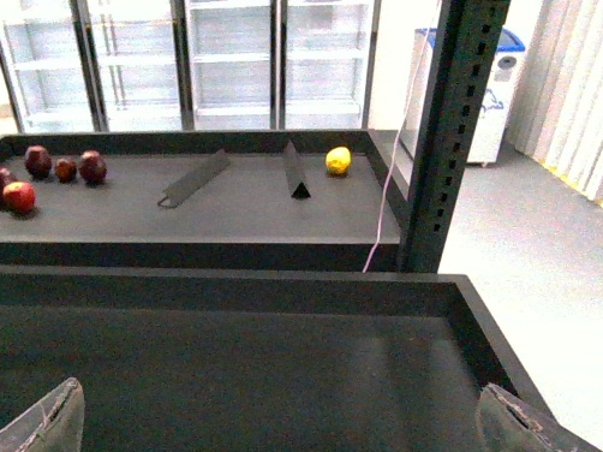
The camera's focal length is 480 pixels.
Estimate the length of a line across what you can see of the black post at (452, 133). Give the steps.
Real span ~ 7.5 cm
Edges: (420, 125), (471, 138)
Span in pixels = sqrt((471 - 420)**2 + (138 - 125)**2) = 53 px
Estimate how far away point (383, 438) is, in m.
0.600
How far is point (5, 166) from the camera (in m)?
1.552
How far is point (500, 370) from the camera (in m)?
0.613
